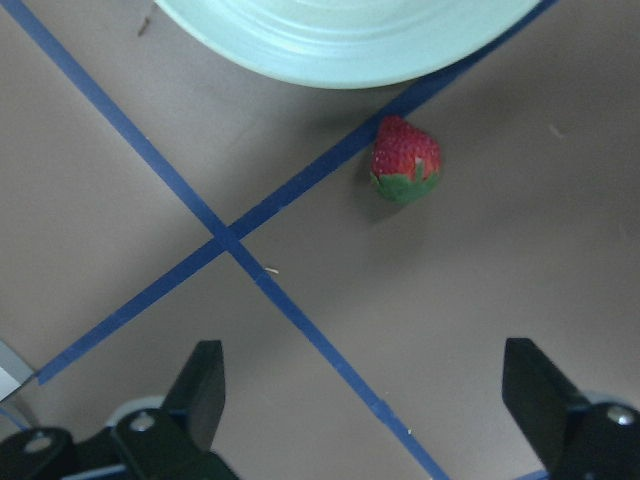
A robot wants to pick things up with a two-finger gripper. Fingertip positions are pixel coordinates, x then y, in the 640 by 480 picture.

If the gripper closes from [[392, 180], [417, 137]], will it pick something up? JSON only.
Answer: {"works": false, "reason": "too_narrow"}

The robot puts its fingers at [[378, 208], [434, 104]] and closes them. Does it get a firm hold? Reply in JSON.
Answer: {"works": true}

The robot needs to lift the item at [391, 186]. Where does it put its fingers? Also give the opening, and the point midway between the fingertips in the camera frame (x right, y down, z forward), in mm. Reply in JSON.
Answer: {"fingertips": [[350, 156], [462, 156]], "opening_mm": 51, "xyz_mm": [35, -38, 215]}

